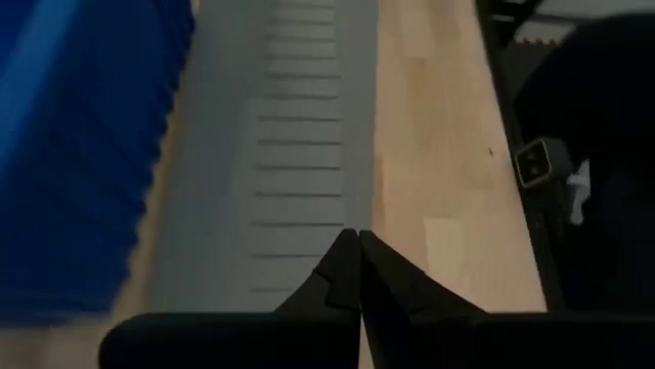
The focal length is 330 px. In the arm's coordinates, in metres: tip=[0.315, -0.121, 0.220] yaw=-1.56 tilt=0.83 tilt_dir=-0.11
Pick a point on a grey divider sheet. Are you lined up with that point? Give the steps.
Grey divider sheet: at (271, 183)
Where the gripper would land if lowered vertically: (310, 316)
Offset right in the image ≈ -0.046 m
Offset up in the image ≈ 0.132 m
Image right, in the arm's axes = (cos(yaw), sin(yaw)) = (cos(-1.56), sin(-1.56)) = (0.011, -1.000)
Image up, in the arm's axes = (-sin(yaw), cos(yaw)) = (1.000, 0.011)
Move = offset right × image right + offset up × image up = -0.046 × (0.011, -1.000) + 0.132 × (1.000, 0.011) = (0.131, 0.047) m
Goal = tip + move = (0.315, -0.121) + (0.131, 0.047) = (0.446, -0.074) m
Length of the move = √(0.131² + 0.047²) = 0.139 m
Lined up (within 0.02 m)? 0.139 ≥ 0.02, so no
